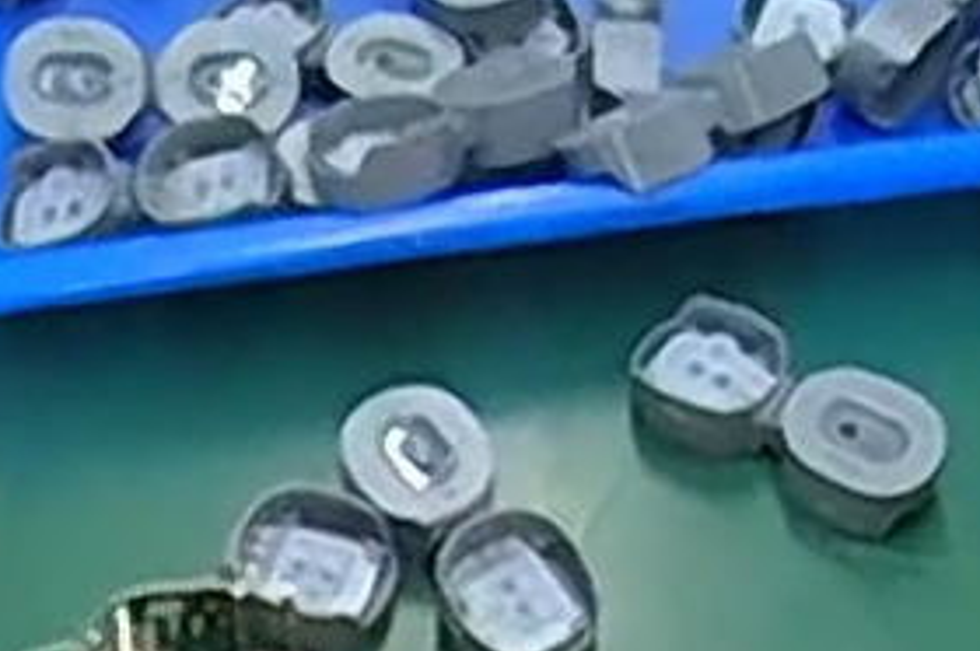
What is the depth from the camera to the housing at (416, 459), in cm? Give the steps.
Edges: (337, 456), (494, 456)
Actual span across the view: about 2.8 cm
Span in pixels = 494 - 337 = 157 px
Focal length: about 2320 px
Depth = focal length * actual span / span in pixels = 2320 * 2.8 / 157 = 41.4 cm
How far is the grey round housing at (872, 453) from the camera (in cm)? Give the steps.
Edges: (772, 447), (949, 447)
Actual span across the view: about 3.2 cm
Span in pixels = 949 - 772 = 177 px
Depth = focal length * actual span / span in pixels = 2320 * 3.2 / 177 = 41.9 cm
